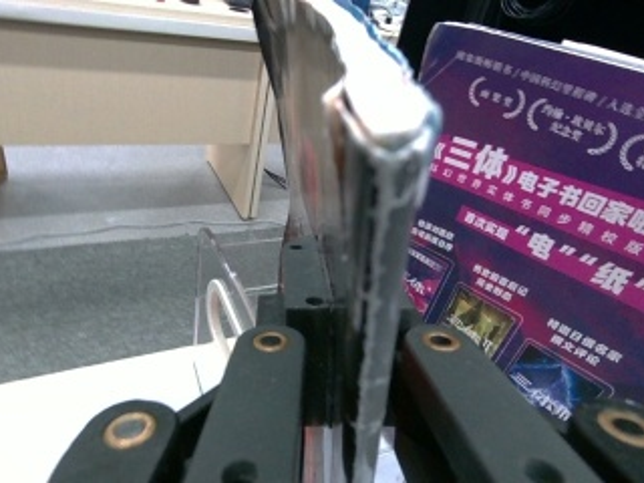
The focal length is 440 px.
Query: the depth at pixel [506, 260]? Tell me briefly.
Result: Looking through the camera, pixel [506, 260] is about 23 cm away.
Query: What is the distance between the camera and pixel [139, 23]? Tell me briefly.
Result: From the lens, pixel [139, 23] is about 114 cm away.
Query: Would you say pixel [113, 232] or pixel [153, 314] is farther from the camera? Use a full sentence.
Result: Between pixel [113, 232] and pixel [153, 314], the object deeper in the scene is pixel [113, 232].
Query: Pixel [3, 162] is how far from the camera? Tell me briefly.
Result: The camera depth at pixel [3, 162] is 162 cm.
Query: ok so pixel [89, 325] and pixel [180, 236], which one is further away from the camera in this shot
Use a full sentence.
Result: Comparing pixel [180, 236] and pixel [89, 325], the more distant object is pixel [180, 236].
Query: distance pixel [89, 325] and pixel [153, 314]
Tell me briefly.
Result: Straight-line distance, pixel [89, 325] to pixel [153, 314]: 17 cm.
